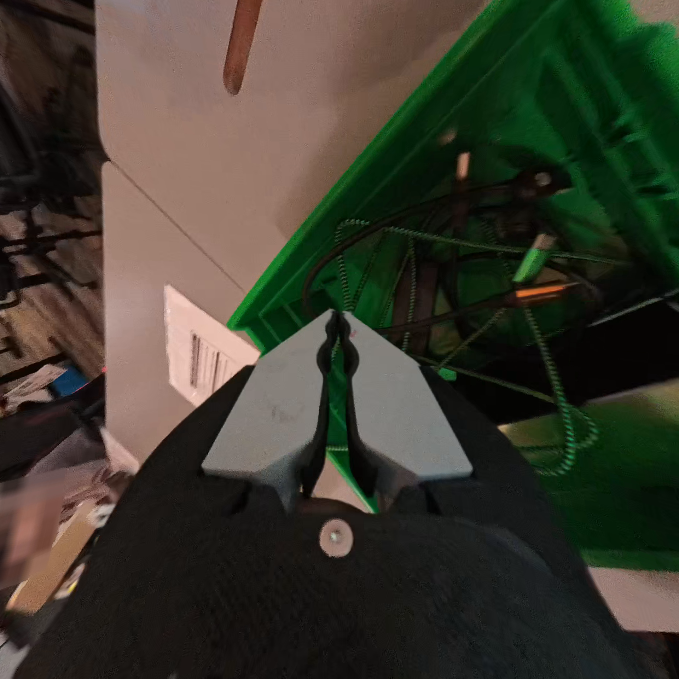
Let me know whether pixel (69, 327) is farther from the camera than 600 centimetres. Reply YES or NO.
NO.

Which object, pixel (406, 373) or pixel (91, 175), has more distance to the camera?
Pixel (91, 175).

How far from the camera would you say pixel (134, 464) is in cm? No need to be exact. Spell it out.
Eighty-nine centimetres.

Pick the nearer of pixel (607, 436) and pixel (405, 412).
Pixel (405, 412).

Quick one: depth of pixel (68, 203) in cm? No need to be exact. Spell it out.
One hundred eighty-six centimetres.

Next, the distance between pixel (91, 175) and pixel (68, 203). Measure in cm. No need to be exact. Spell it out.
Fifty-two centimetres.

